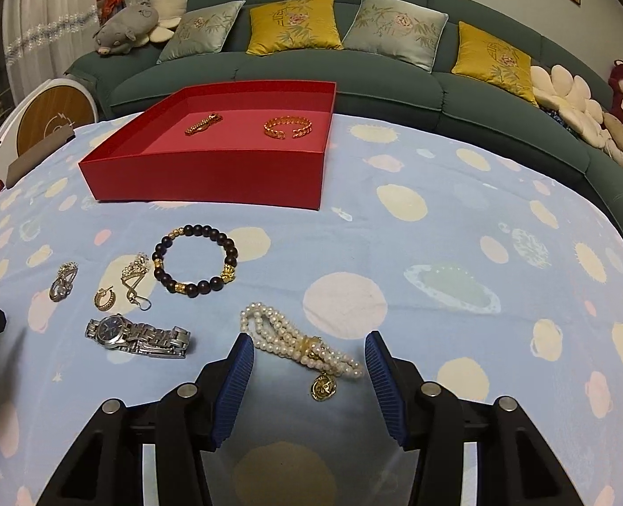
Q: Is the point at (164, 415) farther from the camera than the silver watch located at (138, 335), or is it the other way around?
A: The silver watch located at (138, 335).
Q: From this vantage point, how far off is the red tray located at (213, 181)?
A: 19 centimetres.
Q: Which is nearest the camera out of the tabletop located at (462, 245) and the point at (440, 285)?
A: The point at (440, 285).
